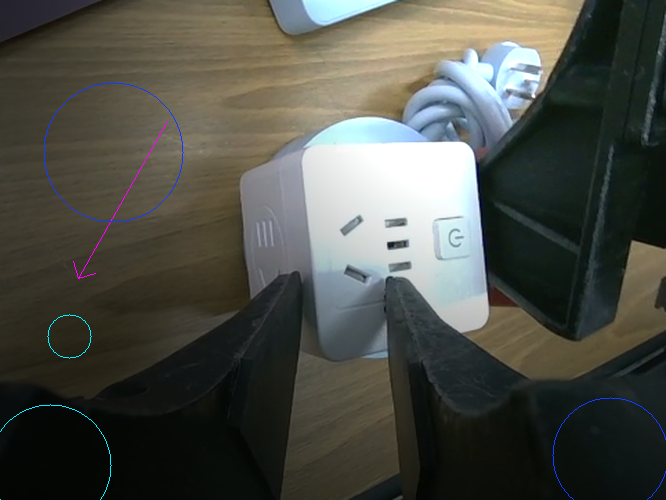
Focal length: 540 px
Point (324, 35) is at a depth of 25 cm.
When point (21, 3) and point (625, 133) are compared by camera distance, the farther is point (21, 3).
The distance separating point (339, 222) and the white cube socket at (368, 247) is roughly 1 cm.
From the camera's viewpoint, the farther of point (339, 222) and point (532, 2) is point (532, 2).
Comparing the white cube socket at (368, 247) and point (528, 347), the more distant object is point (528, 347).
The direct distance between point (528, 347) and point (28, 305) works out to 25 cm.
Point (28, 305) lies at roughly 18 cm from the camera.
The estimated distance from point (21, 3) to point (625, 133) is 17 cm.
